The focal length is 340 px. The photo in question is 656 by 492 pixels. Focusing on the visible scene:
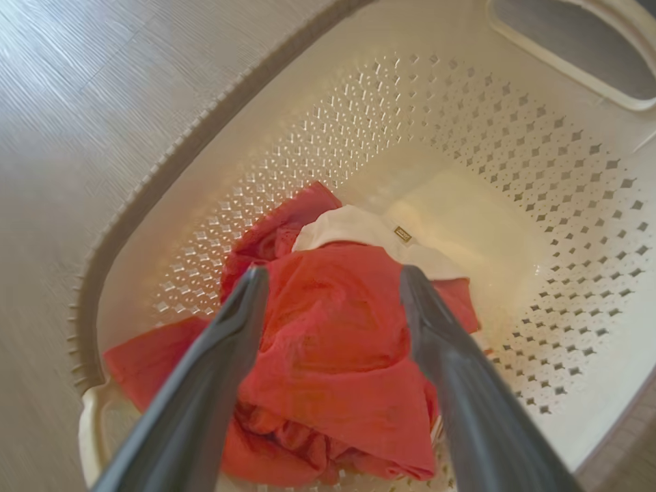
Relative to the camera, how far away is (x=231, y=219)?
21.8 centimetres

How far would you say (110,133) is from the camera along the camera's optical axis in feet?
1.277

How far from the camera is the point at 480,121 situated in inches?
8.84

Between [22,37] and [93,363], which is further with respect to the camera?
[22,37]

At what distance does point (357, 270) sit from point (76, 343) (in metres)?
0.145

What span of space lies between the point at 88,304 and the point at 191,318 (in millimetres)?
64

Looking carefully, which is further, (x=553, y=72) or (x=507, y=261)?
(x=507, y=261)

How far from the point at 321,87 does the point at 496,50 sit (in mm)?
99

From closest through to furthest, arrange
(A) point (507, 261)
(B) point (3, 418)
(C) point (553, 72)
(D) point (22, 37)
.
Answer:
(C) point (553, 72) < (A) point (507, 261) < (B) point (3, 418) < (D) point (22, 37)

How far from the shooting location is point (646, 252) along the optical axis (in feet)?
0.547

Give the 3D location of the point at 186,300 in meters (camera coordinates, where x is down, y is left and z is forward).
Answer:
(0.034, 0.089, 0.217)

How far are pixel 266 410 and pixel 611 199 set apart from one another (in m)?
0.230

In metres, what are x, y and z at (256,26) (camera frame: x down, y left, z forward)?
(-0.258, 0.084, 0.387)

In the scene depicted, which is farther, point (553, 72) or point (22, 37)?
point (22, 37)

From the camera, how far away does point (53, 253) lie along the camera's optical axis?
0.368m

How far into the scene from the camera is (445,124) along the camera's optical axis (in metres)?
0.244

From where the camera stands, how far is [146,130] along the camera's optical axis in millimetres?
380

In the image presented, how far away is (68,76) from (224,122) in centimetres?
40.8

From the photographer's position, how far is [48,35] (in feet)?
1.483

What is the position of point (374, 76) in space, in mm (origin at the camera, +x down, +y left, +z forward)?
(-108, -30, 208)

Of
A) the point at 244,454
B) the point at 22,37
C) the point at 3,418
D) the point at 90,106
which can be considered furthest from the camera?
the point at 22,37

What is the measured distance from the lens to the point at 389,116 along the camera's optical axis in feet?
0.798

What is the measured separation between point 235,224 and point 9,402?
1.098 ft
